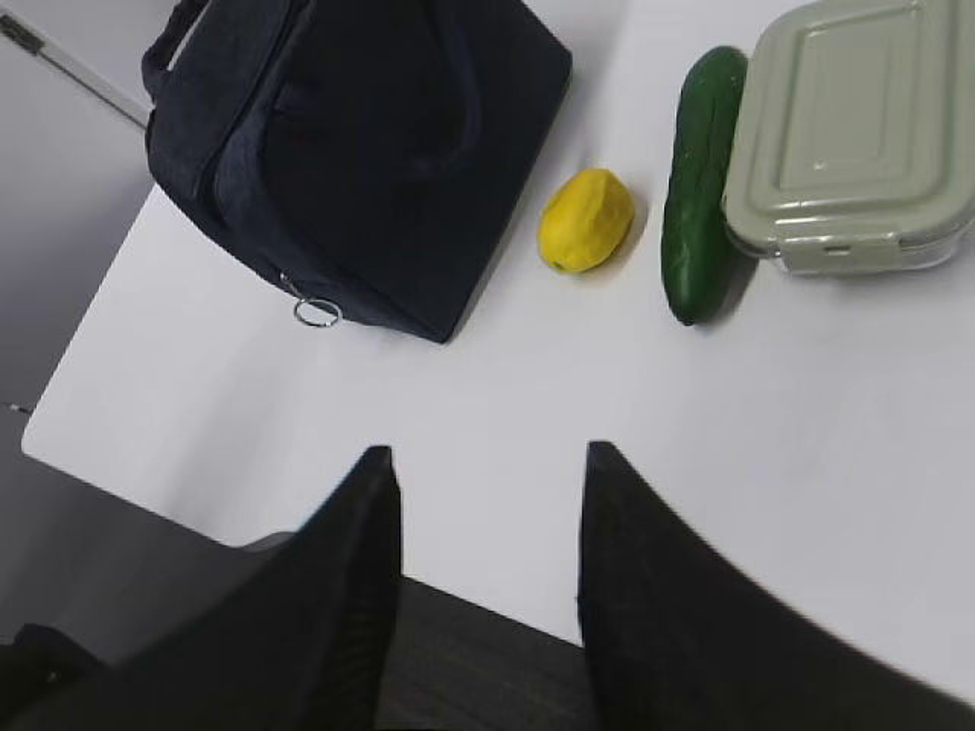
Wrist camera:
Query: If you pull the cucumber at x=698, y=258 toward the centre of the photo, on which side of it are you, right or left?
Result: left
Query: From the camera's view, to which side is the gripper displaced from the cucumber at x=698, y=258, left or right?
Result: left
